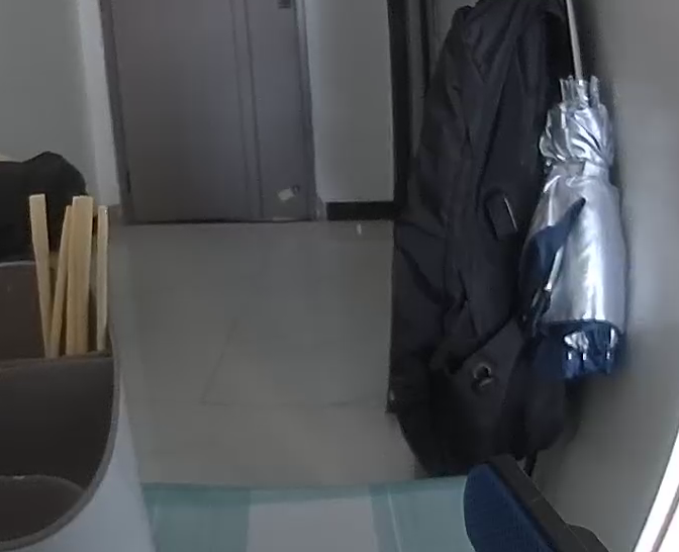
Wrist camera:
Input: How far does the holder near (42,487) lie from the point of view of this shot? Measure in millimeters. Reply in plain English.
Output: The holder near (42,487) has a depth from the camera of 208mm.
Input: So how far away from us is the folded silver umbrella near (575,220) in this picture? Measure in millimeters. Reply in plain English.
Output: The distance between the lens and the folded silver umbrella near (575,220) is 434mm.
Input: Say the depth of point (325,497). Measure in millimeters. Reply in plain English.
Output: The distance between the lens and point (325,497) is 373mm.
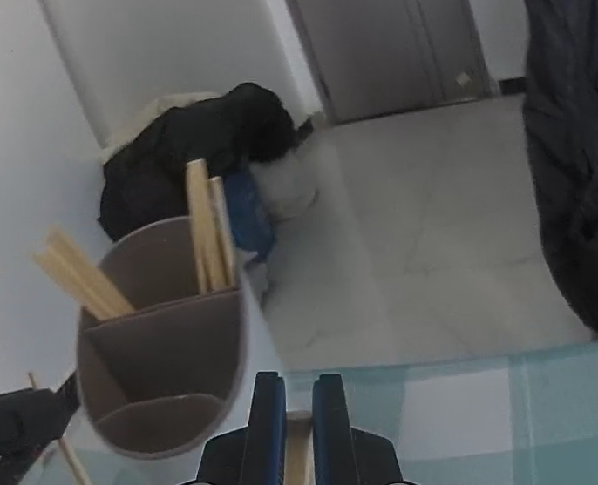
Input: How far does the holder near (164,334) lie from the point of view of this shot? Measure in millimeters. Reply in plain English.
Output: The holder near (164,334) has a depth from the camera of 288mm.
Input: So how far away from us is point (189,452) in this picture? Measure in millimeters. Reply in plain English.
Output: The distance between the lens and point (189,452) is 238mm.
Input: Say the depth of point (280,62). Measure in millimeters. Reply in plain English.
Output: The distance between the lens and point (280,62) is 2485mm.
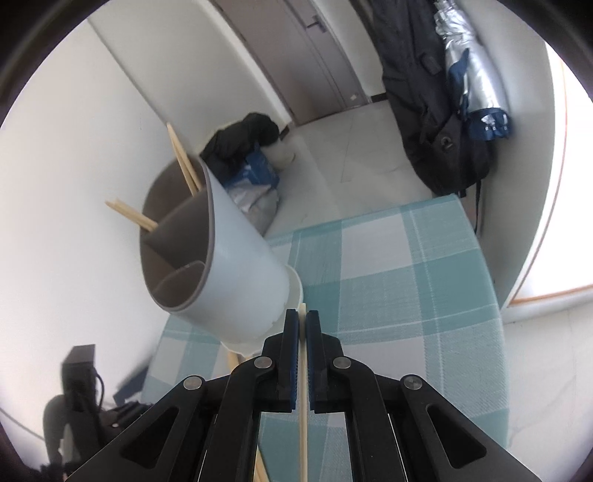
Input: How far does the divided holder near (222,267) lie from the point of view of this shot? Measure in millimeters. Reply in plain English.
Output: The divided holder near (222,267) has a depth from the camera of 148mm.
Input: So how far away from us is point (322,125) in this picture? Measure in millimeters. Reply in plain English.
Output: The distance between the lens and point (322,125) is 1919mm.
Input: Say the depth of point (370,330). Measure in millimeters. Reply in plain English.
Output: The distance between the lens and point (370,330) is 179mm.
